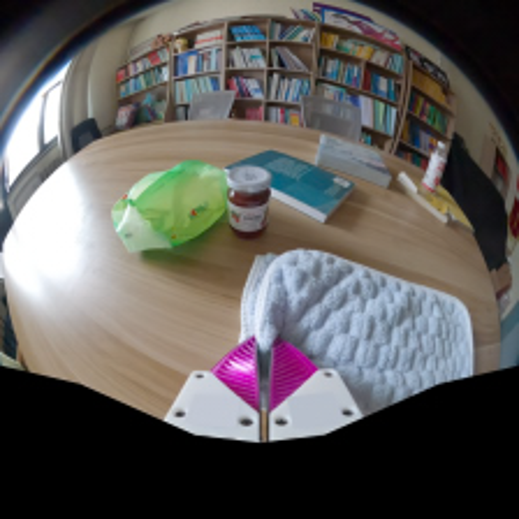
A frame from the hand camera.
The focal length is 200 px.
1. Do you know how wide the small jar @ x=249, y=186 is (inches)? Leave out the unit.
2.0
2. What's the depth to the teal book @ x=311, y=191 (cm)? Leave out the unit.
35.6
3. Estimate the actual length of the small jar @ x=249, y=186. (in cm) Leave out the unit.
9.5
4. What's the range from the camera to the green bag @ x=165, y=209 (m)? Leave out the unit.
0.252
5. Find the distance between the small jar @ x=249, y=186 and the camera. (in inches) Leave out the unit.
9.1
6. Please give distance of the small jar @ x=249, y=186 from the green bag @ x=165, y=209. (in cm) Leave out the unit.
12.0
